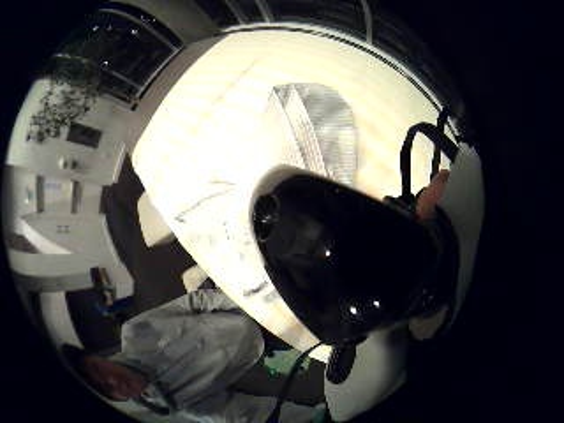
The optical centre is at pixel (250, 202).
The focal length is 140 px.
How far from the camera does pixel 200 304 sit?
0.454m

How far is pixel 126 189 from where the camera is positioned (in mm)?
1795

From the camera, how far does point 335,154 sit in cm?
23.4

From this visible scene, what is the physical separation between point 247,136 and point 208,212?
0.686ft

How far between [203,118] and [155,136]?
27.1 centimetres

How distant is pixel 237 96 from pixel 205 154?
0.688 feet

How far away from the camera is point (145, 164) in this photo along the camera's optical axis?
481 millimetres

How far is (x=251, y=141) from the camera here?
31.9cm

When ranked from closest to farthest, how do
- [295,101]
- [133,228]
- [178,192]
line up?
[295,101], [178,192], [133,228]

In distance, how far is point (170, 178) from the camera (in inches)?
16.11

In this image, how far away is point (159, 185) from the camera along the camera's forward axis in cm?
42.8

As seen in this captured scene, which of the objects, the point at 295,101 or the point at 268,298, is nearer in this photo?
the point at 295,101

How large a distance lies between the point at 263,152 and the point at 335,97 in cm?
19.4

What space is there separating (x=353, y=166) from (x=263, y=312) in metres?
0.384

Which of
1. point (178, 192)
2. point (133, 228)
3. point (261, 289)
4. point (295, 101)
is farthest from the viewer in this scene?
point (133, 228)

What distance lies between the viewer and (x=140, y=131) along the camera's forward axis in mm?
549

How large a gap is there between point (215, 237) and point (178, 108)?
0.530m

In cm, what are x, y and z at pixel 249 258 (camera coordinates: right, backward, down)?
(-0.2, -29.1, 12.5)

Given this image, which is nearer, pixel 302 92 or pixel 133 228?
pixel 302 92

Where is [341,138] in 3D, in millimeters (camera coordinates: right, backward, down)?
(181, -225, -129)

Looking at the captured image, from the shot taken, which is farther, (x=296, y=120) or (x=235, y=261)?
(x=235, y=261)

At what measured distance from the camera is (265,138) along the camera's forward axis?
0.996 feet

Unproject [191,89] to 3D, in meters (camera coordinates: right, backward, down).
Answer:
(-0.248, -0.432, -0.477)
